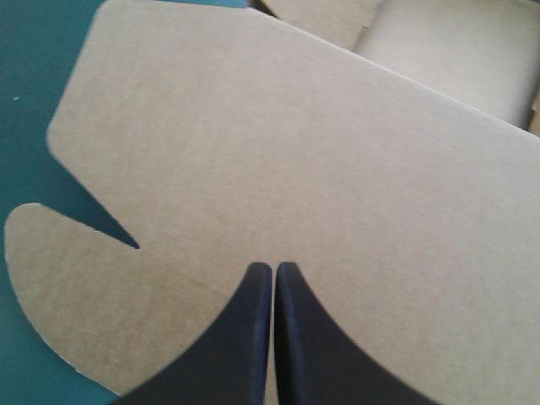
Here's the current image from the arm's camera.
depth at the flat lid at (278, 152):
27.5 centimeters
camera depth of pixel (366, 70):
26.5 centimeters
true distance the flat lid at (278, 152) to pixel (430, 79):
18.4 centimeters
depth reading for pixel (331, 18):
38.7 centimeters
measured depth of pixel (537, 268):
25.5 centimeters
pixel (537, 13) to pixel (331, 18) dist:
19.4 centimeters
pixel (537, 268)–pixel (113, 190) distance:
28.1 centimeters
